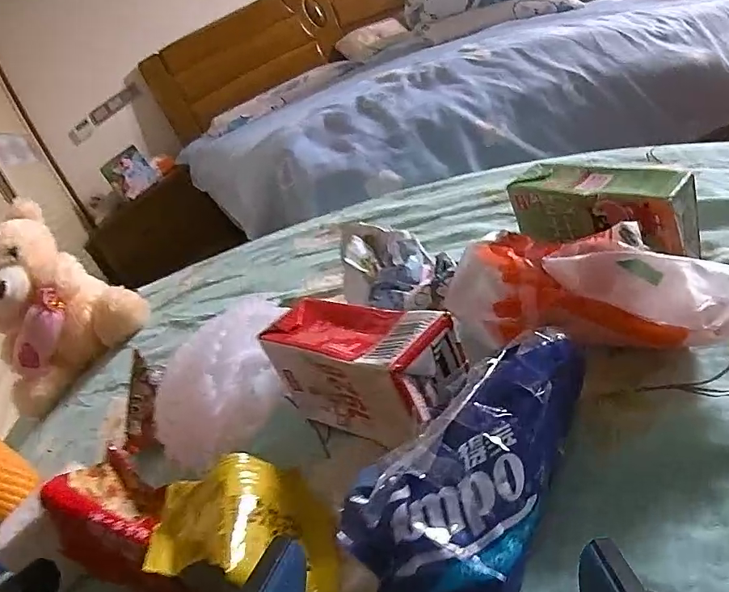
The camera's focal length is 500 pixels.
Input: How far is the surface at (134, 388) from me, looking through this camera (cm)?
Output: 27.1 centimeters.
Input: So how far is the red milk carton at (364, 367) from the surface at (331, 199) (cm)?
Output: 37.7 centimeters.
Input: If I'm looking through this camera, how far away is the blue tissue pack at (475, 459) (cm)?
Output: 12.0 centimeters.
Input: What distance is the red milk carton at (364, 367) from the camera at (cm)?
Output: 16.1 centimeters.
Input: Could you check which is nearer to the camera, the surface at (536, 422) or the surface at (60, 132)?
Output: The surface at (536, 422).
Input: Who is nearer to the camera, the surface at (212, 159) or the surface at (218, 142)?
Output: The surface at (212, 159).
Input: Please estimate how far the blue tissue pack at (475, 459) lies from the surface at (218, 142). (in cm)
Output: 169.8 centimeters.
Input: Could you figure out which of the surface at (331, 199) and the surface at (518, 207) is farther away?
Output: The surface at (331, 199).
